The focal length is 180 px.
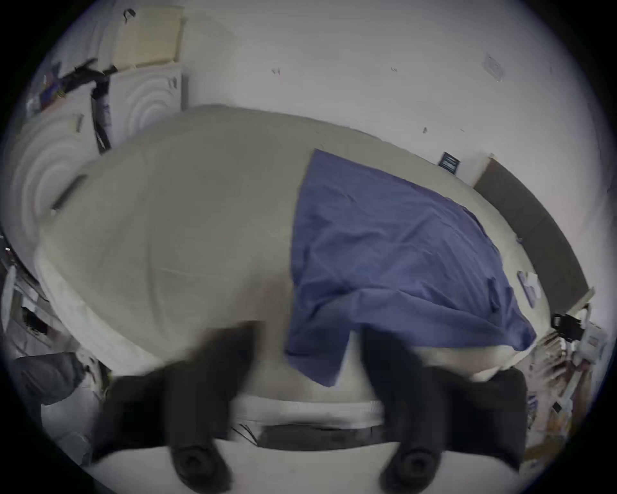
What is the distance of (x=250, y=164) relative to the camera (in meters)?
0.344

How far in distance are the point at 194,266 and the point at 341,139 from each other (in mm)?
695

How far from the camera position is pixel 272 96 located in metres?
0.824

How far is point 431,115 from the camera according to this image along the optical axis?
30.33 inches

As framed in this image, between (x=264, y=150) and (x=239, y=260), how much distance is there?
32.6 cm

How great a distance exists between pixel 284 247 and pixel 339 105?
1.052 m

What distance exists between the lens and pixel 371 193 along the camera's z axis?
35.3 centimetres

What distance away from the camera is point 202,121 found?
1.764 feet

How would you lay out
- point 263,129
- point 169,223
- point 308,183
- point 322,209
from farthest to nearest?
point 263,129 → point 308,183 → point 322,209 → point 169,223

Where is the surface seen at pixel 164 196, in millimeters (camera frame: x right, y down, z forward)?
(-247, -87, 239)

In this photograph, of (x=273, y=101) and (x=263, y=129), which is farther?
(x=273, y=101)

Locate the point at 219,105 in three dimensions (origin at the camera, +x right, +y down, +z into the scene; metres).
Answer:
(-0.566, -0.898, 0.828)

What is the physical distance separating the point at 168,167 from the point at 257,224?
27.3cm

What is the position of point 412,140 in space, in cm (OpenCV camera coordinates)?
(67.1, -69.4, 92.6)

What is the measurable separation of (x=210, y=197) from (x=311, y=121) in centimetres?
82.4

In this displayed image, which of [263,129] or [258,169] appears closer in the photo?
[258,169]

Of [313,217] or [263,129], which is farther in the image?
[263,129]

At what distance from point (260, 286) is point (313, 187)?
0.695ft

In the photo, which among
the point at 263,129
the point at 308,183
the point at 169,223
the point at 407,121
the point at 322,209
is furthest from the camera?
the point at 407,121

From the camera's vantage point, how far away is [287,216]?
10.48 inches

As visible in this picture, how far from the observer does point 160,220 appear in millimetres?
210

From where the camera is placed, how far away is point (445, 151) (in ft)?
3.024

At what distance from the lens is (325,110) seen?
34.41 inches
